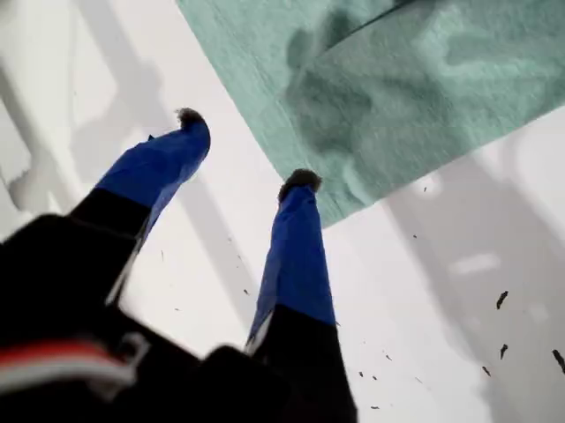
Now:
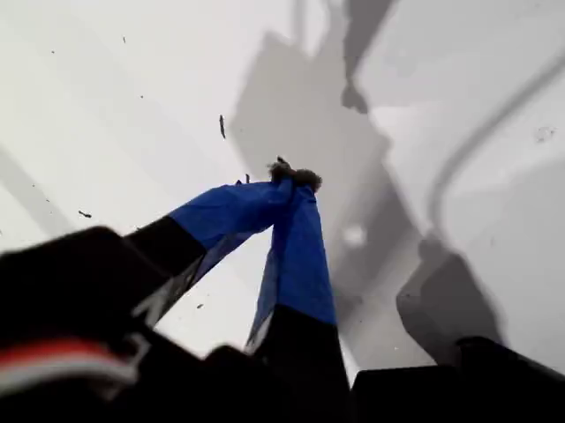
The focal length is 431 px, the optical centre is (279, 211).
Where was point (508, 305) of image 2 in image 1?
out of view
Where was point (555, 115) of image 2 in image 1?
out of view
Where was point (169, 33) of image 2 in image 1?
[491, 220]
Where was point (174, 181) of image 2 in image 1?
[406, 319]
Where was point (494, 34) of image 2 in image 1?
out of view
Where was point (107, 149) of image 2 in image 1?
[341, 262]
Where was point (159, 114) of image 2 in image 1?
[427, 267]
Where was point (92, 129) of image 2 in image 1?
[333, 241]
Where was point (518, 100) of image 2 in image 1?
out of view
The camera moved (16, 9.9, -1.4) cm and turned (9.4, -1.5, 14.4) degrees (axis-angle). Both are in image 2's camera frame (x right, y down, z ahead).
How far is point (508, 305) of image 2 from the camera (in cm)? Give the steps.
Same point in image 1: out of view, so can't triangulate
Depth by eye ≈ 19.8 cm
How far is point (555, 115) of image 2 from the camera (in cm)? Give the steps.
Same point in image 1: out of view, so can't triangulate
Depth by eye ≈ 16.2 cm
